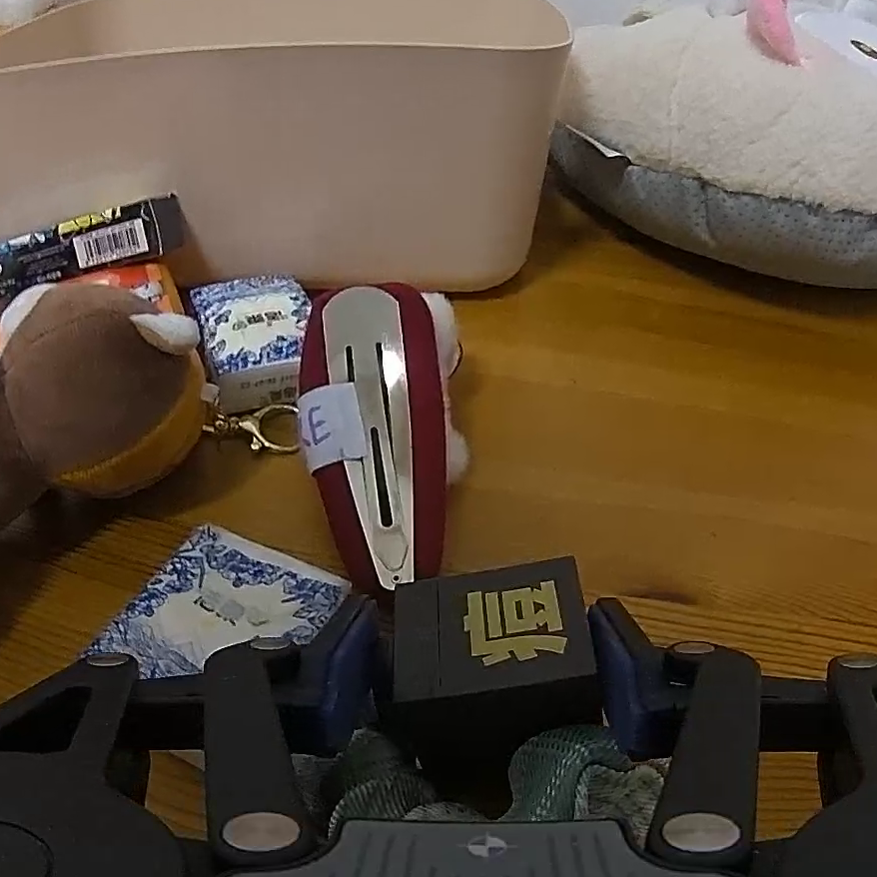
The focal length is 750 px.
**Depth reading at the beige plastic bin seen at (336, 128)?**
262 millimeters from the camera.

**Depth-wise, which is further back, the big white plush seen at (807, 146) or the black box seen at (490, 651)?**
The big white plush, it's more distant.

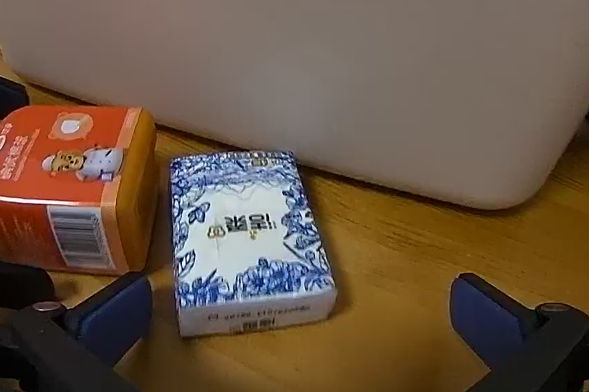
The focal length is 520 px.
**Depth reading at the orange bottle seen at (60, 189)?**
143 millimeters from the camera.

